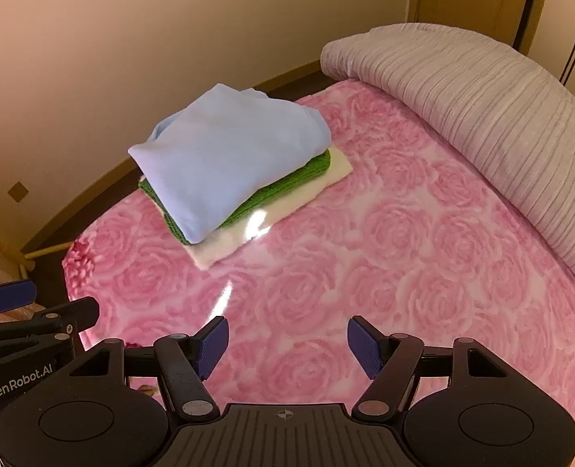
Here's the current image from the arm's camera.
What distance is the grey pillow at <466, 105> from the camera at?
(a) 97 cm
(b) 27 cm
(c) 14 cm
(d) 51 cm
d
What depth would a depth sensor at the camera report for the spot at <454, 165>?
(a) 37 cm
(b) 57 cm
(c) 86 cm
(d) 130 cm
b
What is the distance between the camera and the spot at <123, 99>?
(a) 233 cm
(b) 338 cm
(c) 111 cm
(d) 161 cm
c
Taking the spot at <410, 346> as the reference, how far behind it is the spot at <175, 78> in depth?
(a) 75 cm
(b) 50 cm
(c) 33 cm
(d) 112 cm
d
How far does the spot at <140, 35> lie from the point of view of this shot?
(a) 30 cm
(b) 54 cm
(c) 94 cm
c
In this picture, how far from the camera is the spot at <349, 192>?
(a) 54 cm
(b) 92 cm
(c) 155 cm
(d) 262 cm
a
